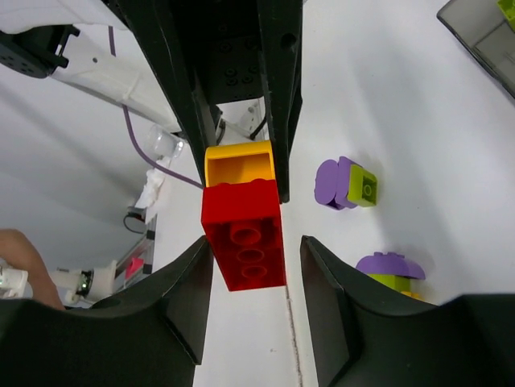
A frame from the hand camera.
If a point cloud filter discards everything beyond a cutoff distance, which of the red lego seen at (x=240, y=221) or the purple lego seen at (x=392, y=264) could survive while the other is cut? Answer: the red lego
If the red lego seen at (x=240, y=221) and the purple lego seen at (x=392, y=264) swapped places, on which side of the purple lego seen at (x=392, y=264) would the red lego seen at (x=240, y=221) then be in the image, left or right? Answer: right
